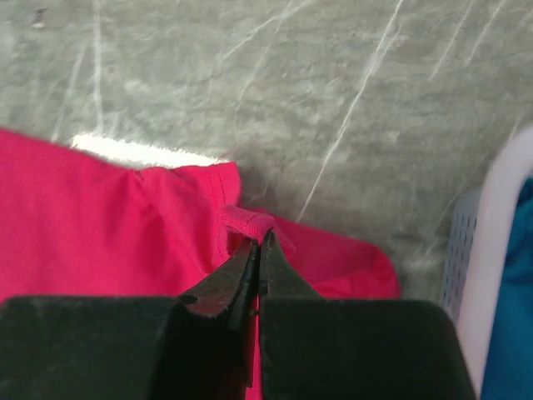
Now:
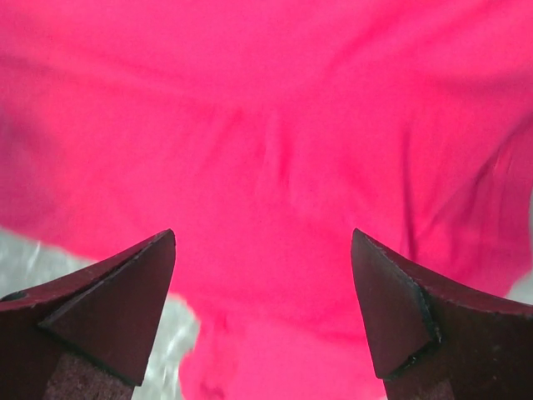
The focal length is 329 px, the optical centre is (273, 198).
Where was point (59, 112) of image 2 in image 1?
out of view
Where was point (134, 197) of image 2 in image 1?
out of view
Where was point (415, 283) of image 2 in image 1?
on the gripper
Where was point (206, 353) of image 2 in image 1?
out of view
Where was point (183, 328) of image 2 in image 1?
out of view
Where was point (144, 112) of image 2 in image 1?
out of view
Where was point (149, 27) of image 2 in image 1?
out of view
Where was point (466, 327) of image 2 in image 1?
on the gripper
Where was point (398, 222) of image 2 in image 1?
out of view
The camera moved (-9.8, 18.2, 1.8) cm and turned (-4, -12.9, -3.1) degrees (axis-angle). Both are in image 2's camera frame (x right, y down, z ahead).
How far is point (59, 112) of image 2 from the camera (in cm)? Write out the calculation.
In image 1: out of view, so can't triangulate
Depth by eye ≈ 34.3 cm
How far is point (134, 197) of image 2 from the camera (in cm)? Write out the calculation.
In image 1: out of view, so can't triangulate
Depth by eye ≈ 33.1 cm
